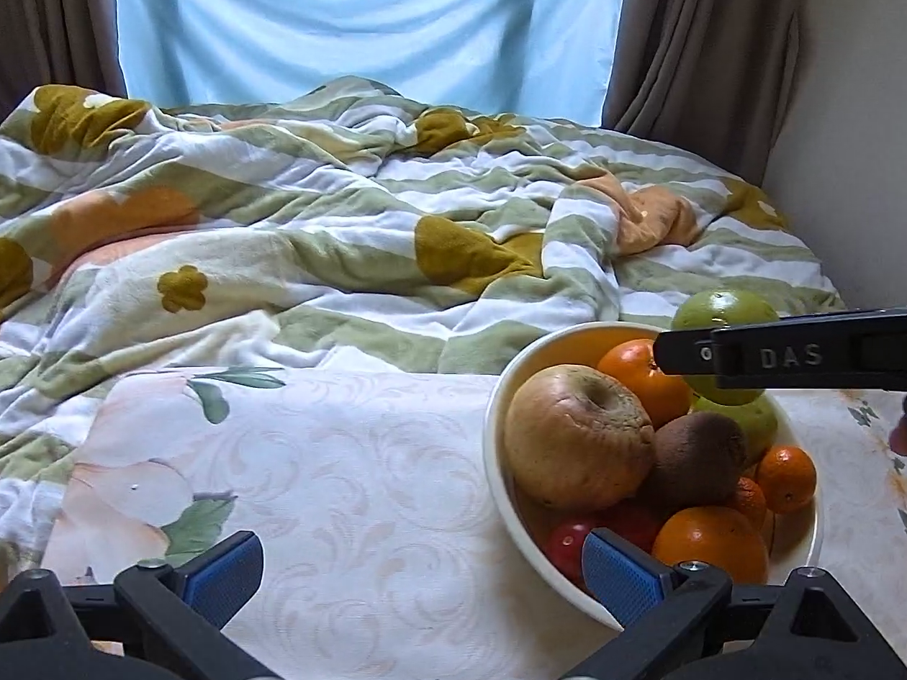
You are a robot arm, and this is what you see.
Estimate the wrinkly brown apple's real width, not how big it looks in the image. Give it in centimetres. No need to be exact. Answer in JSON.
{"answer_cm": 7}

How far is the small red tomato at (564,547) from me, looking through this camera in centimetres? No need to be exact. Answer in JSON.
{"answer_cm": 21}

